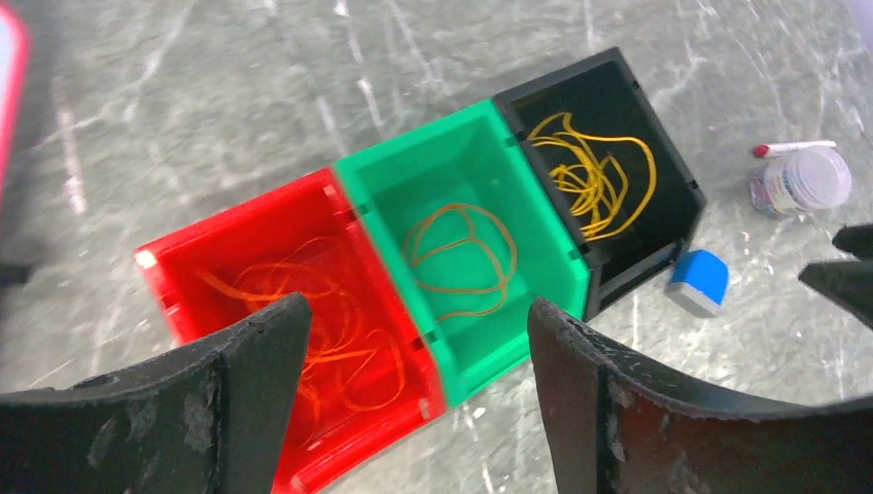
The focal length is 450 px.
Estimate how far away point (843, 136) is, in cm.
49.3
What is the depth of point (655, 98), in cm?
44.3
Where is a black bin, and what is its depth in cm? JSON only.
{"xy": [592, 90], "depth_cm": 36.2}
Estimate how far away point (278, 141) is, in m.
0.351
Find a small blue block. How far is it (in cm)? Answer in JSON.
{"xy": [698, 282], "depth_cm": 38.8}
